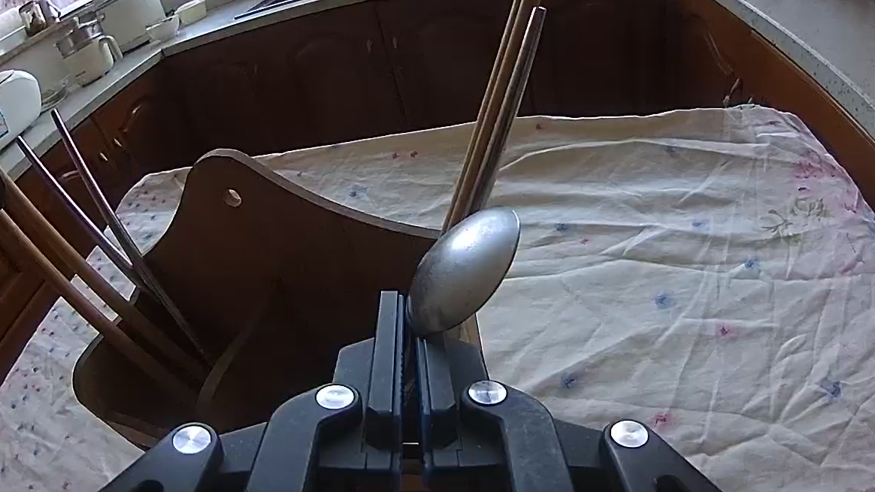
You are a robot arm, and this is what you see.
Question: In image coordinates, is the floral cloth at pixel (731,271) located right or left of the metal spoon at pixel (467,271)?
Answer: right

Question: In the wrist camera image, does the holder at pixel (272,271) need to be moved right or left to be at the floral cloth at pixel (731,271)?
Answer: right

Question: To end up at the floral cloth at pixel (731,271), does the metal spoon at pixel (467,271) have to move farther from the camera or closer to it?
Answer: farther

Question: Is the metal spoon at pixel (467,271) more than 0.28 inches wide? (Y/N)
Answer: Y

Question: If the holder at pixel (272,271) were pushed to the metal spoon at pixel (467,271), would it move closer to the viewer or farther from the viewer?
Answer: closer

